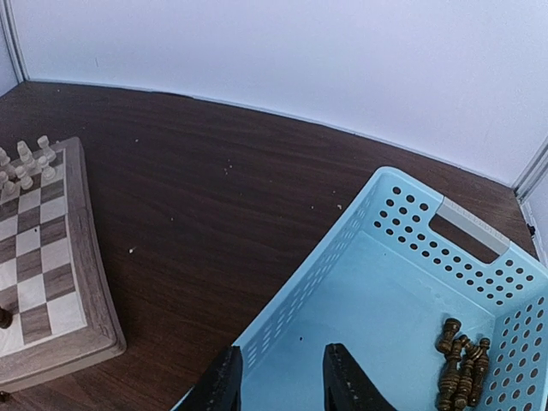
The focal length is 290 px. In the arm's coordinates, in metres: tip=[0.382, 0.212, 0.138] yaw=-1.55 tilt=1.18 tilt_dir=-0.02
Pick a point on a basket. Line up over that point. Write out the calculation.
Basket: at (378, 288)
Where the gripper would land: (265, 394)
Offset right in the picture ≈ 0.104 m
Offset up in the picture ≈ 0.093 m
Picture right, in the arm's axes = (cos(yaw), sin(yaw)) = (cos(-1.55), sin(-1.55)) = (0.021, -1.000)
Picture up, in the arm's axes = (-sin(yaw), cos(yaw)) = (1.000, 0.021)
Move = offset right · picture right + offset up · picture up = 0.104 · (0.021, -1.000) + 0.093 · (1.000, 0.021) = (0.095, -0.102) m
New position = tip + move = (0.382, 0.212) + (0.095, -0.102) = (0.477, 0.110) m
Length of the move = √(0.095² + (-0.102)²) = 0.139 m
Lined up before moving (within 0.02 m)? 0.139 ≥ 0.02, so no
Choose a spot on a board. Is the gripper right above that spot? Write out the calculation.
Board: at (65, 330)
Where the gripper would land: (265, 394)
Offset right in the picture ≈ -0.157 m
Offset up in the picture ≈ 0.020 m
Picture right, in the arm's axes = (cos(yaw), sin(yaw)) = (cos(-1.55), sin(-1.55)) = (0.021, -1.000)
Picture up, in the arm's axes = (-sin(yaw), cos(yaw)) = (1.000, 0.021)
Move = offset right · picture right + offset up · picture up = -0.157 · (0.021, -1.000) + 0.020 · (1.000, 0.021) = (0.017, 0.157) m
New position = tip + move = (0.382, 0.212) + (0.017, 0.157) = (0.399, 0.369) m
Length of the move = √(0.017² + 0.157²) = 0.158 m
Lined up (within 0.02 m)? 0.158 ≥ 0.02, so no
